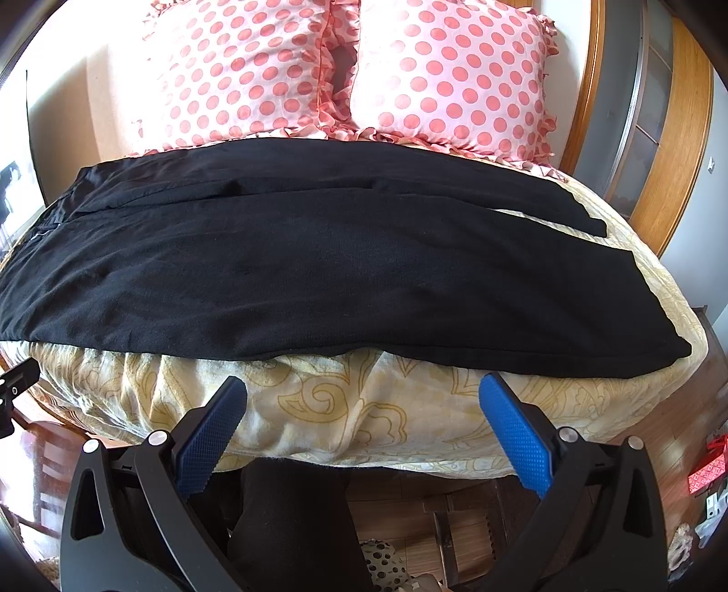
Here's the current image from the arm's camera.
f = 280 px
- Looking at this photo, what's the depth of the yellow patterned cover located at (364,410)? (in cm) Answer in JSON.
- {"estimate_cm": 11.8}
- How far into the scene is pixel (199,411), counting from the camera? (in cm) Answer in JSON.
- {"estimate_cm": 7.6}
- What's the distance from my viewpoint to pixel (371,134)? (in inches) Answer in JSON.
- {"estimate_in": 16.8}
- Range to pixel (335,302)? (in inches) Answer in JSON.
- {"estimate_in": 6.0}
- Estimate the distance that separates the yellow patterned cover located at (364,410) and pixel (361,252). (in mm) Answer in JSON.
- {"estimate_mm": 105}
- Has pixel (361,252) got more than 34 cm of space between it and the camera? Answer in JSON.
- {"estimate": false}
